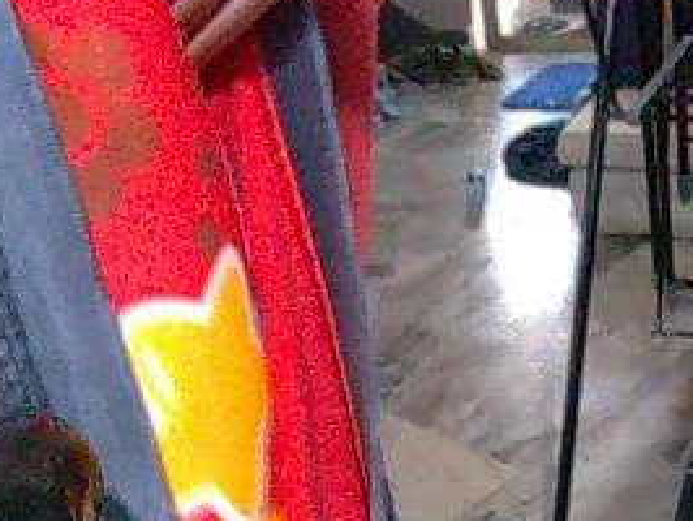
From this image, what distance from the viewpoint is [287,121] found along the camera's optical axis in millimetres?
133

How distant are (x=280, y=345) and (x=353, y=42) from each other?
0.04m

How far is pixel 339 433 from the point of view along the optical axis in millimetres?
136

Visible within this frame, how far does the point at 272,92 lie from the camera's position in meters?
0.13

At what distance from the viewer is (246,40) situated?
5.06 inches

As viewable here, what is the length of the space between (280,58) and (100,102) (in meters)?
0.03

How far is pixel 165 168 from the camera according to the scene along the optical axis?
11.1cm

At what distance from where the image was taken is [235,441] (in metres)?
0.12

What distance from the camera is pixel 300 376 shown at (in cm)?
13.1

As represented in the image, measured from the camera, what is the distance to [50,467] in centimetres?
8.6

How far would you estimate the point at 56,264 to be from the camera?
10.9 centimetres

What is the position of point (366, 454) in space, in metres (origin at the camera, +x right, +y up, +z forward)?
(0.003, -0.027, 0.141)

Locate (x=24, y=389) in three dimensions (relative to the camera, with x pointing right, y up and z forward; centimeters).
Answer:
(-3.5, -1.4, 11.4)

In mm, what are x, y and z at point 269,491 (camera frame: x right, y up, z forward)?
(-9, -27, 121)
